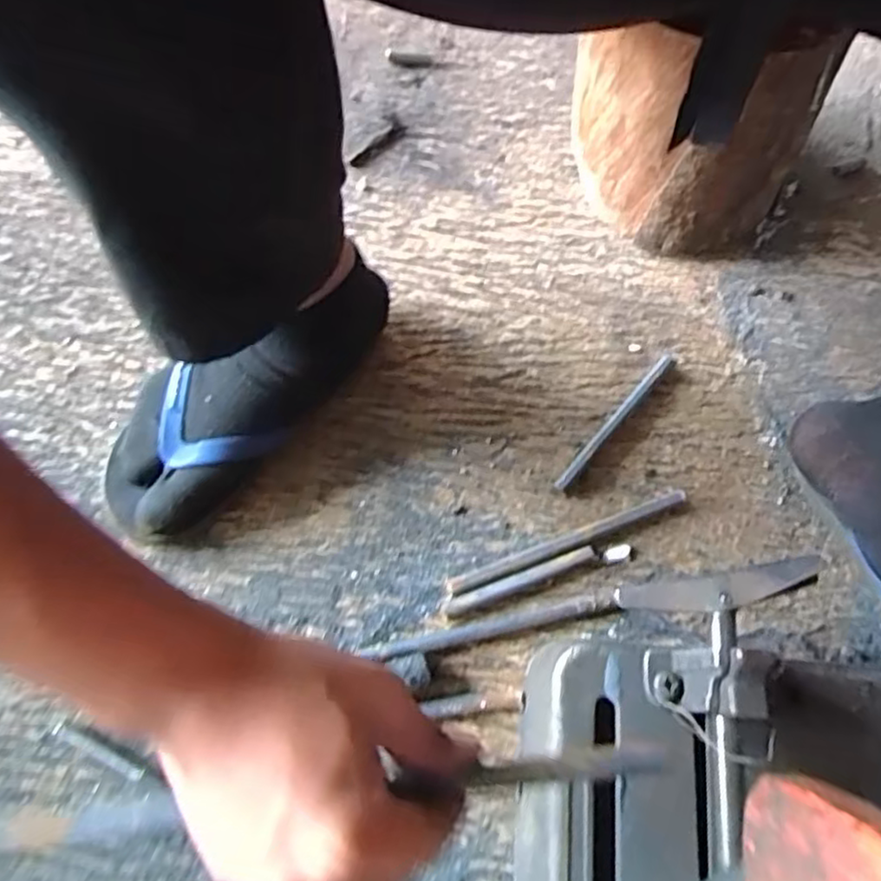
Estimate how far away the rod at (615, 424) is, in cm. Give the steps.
Opposite edges: (670, 355), (557, 491)
Actual size ≈ 14.4 cm
Size in the image = √((670 − 557)² + (491 − 355)²) = 177 px
Focal length ≈ 660 px
Depth = focal length × actual size / size in the image = 660 × 14.4 / 177 = 53.7 cm
